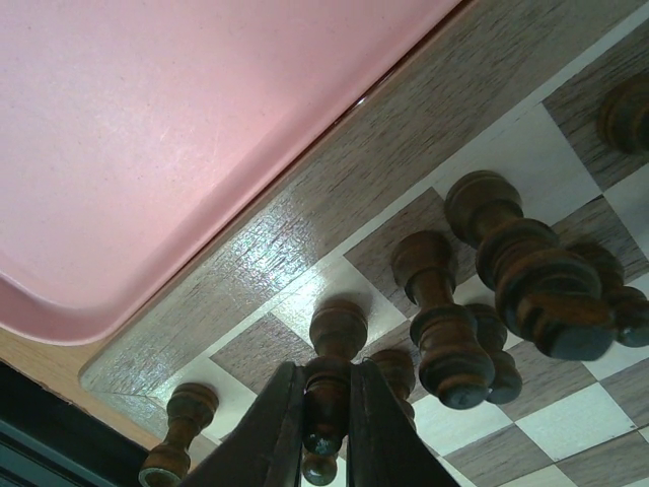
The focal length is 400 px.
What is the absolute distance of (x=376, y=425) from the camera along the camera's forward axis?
2.45 inches

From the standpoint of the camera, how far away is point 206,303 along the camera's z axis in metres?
0.125

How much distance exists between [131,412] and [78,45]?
0.127 m

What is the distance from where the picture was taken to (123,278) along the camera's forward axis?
14.7cm

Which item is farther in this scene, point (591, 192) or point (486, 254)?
point (591, 192)

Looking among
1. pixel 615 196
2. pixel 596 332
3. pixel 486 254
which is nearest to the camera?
pixel 596 332

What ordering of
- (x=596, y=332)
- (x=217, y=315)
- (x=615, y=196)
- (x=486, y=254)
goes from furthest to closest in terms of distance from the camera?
(x=217, y=315)
(x=615, y=196)
(x=486, y=254)
(x=596, y=332)

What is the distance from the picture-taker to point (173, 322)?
0.129 meters

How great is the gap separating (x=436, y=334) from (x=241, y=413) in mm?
98

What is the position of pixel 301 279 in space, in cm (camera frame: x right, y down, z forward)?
(-0.7, 1.1, 11.8)

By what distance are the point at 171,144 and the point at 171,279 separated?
0.043 metres

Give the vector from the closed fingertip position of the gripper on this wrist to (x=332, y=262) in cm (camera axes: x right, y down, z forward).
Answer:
(0.1, -2.8, 1.9)

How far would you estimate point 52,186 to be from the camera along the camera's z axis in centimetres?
13.2

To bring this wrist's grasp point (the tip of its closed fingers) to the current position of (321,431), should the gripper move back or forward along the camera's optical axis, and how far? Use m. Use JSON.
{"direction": "back", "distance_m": 0.017}

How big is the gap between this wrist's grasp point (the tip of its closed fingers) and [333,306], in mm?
29

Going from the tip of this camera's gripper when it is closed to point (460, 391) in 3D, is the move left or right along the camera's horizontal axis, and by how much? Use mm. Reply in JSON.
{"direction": "right", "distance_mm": 23}

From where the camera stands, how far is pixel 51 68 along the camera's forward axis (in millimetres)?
115

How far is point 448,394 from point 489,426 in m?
0.089

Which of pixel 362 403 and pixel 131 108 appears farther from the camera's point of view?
pixel 131 108

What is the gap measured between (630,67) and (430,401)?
0.363ft

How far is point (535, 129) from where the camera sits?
9.4 cm

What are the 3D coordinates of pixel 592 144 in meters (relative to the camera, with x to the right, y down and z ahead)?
(0.064, -0.024, 0.094)

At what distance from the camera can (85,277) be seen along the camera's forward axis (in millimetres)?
149

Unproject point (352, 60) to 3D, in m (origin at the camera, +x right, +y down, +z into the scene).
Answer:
(0.007, -0.049, 0.107)

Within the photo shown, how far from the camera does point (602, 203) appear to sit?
0.331 ft

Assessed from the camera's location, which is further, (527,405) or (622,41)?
(527,405)
